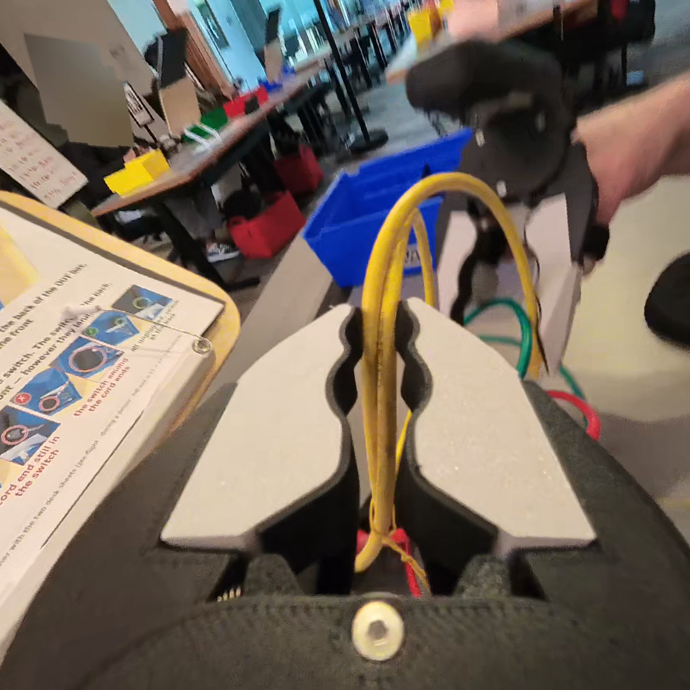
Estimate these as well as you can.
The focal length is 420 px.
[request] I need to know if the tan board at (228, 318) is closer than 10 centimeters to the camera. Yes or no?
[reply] no
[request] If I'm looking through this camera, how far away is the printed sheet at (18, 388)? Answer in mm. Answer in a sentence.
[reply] The printed sheet at (18, 388) lies at roughly 262 millimeters from the camera.
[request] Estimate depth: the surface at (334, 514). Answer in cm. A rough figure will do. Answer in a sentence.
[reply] Looking through the camera, the surface at (334, 514) is about 7 centimeters away.
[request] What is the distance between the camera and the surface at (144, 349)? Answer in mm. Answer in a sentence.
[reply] The camera is separated from the surface at (144, 349) by 297 millimeters.
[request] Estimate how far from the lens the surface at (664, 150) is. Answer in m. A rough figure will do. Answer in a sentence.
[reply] The distance between the lens and the surface at (664, 150) is 0.24 meters.
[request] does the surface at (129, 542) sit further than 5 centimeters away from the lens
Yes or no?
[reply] yes
